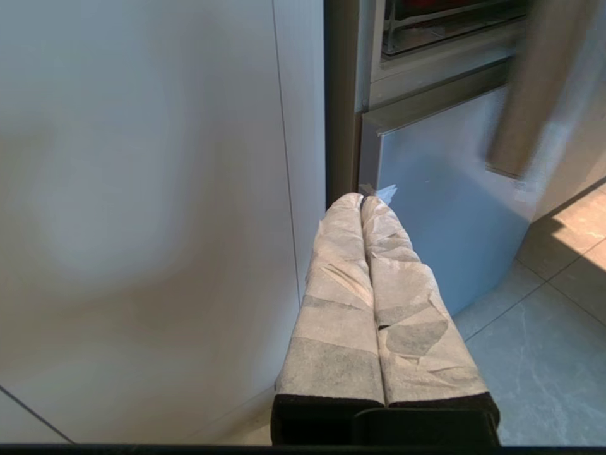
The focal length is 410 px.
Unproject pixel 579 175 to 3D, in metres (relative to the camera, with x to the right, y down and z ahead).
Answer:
(0.966, -0.182, 1.389)

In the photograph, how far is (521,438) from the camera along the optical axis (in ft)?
3.293

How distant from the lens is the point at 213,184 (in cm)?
55.5

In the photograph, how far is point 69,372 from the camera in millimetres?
607

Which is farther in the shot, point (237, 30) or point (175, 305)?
point (175, 305)

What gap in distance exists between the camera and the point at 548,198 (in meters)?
1.331

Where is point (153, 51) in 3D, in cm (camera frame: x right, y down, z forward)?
(-14.7, -17.4, 41.5)

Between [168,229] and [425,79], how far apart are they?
44.6cm

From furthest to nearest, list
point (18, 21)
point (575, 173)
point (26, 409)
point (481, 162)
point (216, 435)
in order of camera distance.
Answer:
point (575, 173), point (216, 435), point (481, 162), point (26, 409), point (18, 21)

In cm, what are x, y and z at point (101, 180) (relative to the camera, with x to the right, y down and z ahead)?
(-22.1, -5.2, 46.4)

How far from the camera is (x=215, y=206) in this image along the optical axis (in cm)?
58.0

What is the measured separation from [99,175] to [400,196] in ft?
1.429

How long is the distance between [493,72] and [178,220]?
0.567 metres

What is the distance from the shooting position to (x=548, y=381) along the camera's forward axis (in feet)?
3.667

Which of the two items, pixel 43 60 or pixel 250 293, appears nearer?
pixel 43 60

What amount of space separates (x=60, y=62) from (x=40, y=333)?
346 millimetres

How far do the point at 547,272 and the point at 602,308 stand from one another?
194 mm

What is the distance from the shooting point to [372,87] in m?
0.587

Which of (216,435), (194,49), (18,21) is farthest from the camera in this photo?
(216,435)

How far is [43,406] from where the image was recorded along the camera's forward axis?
2.029 feet

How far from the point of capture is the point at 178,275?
617mm

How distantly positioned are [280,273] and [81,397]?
370 millimetres
